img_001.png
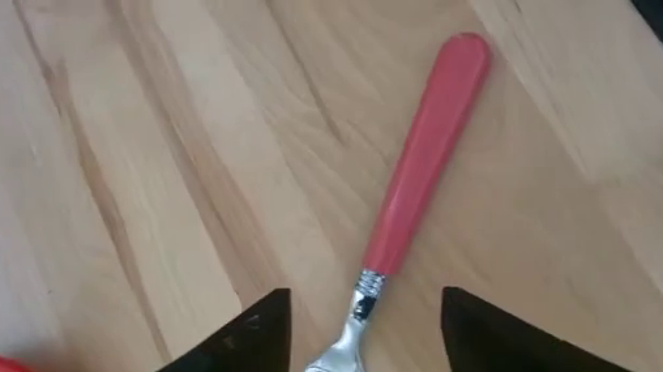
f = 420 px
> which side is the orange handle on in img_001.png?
right
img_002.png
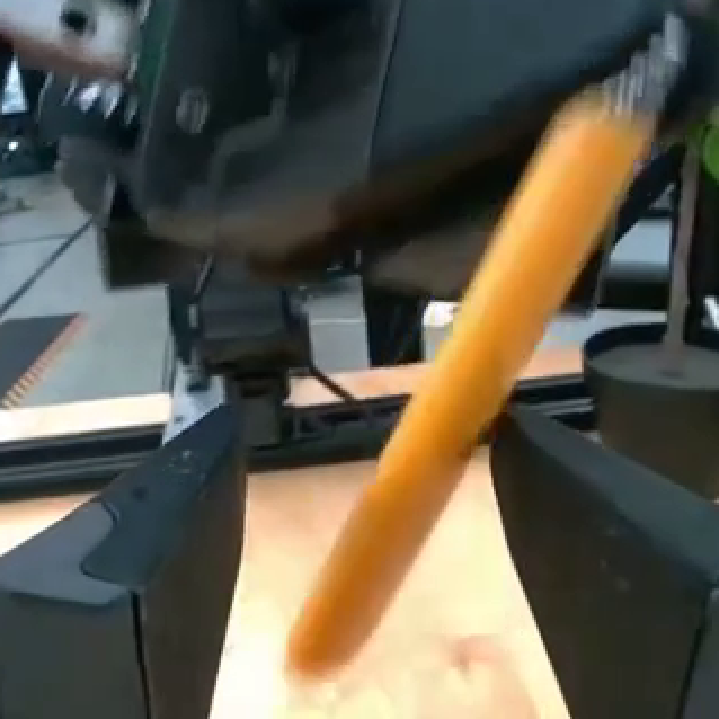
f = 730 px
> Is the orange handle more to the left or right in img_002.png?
right
